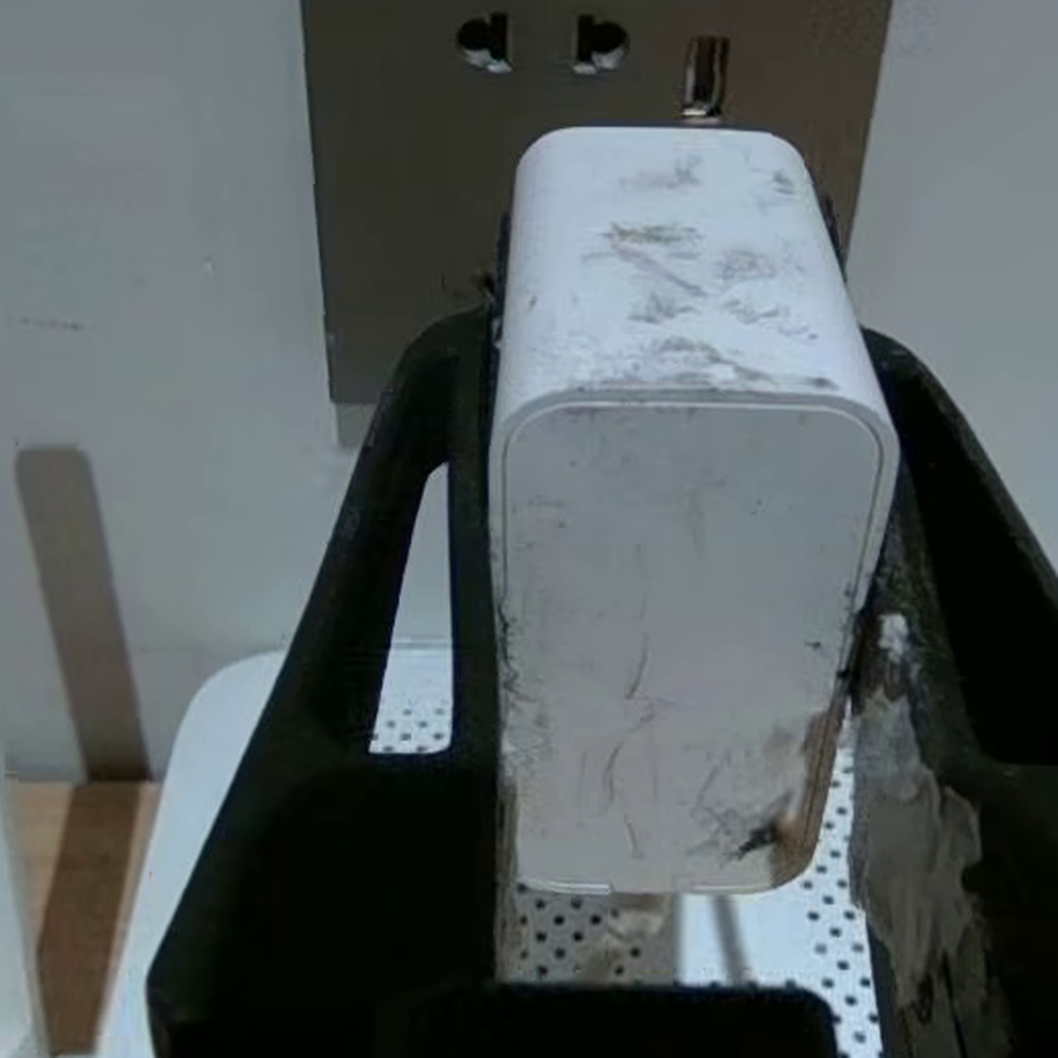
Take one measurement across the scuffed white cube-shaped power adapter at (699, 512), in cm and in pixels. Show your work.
Actual span ≈ 3.0 cm
Edge pixels: (490, 512), (891, 512)
Span in pixels = 891 - 490 = 401 px
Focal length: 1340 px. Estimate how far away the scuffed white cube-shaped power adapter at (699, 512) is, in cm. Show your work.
Depth = focal length · actual span / span in pixels = 1340 · 3.0 / 401 = 10.0 cm
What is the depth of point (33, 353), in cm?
23.0
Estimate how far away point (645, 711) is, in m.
0.109
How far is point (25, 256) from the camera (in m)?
0.220
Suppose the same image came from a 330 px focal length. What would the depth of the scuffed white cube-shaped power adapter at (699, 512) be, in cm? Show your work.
Depth = focal length · actual span / span in pixels = 330 · 3.0 / 401 = 2.5 cm
